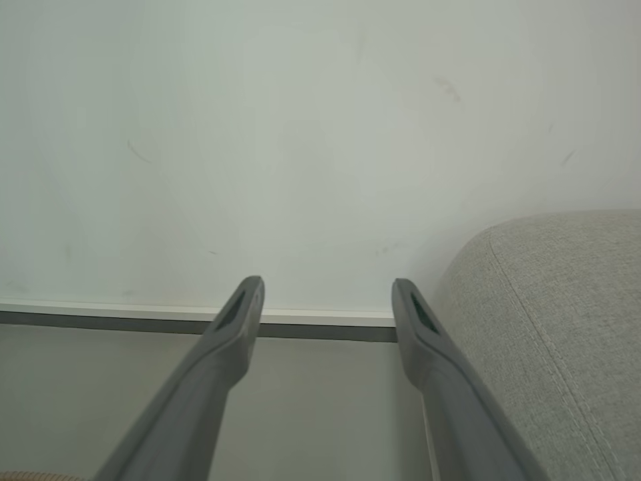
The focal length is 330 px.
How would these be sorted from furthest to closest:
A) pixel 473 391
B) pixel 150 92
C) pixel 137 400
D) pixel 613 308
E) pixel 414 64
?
1. pixel 137 400
2. pixel 150 92
3. pixel 414 64
4. pixel 613 308
5. pixel 473 391

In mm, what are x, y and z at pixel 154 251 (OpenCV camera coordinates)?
(-292, 20, 575)

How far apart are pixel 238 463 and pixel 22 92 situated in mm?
607

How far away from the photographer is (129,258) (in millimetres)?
591

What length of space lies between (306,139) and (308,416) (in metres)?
0.419

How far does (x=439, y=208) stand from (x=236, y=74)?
12.58 inches

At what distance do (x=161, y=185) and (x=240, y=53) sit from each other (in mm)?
227

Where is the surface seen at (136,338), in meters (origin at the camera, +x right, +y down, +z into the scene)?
(-0.386, 0.205, 0.669)

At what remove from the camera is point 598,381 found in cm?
16.1

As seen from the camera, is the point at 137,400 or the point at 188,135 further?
the point at 137,400

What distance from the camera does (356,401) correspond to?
0.515 m

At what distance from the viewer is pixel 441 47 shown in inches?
14.60

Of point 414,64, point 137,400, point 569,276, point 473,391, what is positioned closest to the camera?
point 473,391

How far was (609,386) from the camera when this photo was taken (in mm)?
156

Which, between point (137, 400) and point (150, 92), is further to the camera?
point (137, 400)

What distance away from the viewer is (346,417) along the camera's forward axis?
1.614 feet

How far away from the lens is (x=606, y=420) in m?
0.145

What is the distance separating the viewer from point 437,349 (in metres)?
0.074

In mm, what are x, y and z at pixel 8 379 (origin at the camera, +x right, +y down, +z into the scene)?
(-605, 267, 595)

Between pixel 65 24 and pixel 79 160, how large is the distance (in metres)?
0.180

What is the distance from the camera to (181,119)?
0.452m

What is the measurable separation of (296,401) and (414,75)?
50.4 cm

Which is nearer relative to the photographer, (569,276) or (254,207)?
(569,276)
